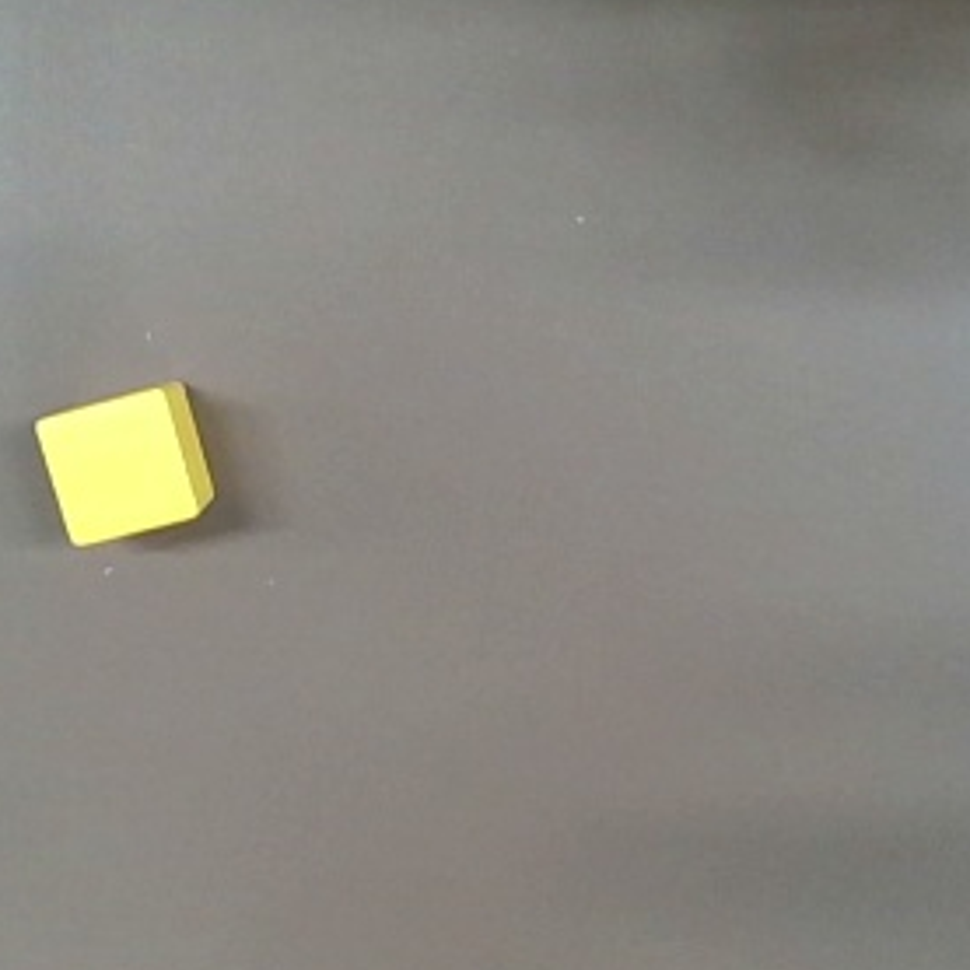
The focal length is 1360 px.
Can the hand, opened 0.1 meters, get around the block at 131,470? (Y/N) Y
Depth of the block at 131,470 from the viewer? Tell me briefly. The distance between the lens and the block at 131,470 is 19.5 inches.
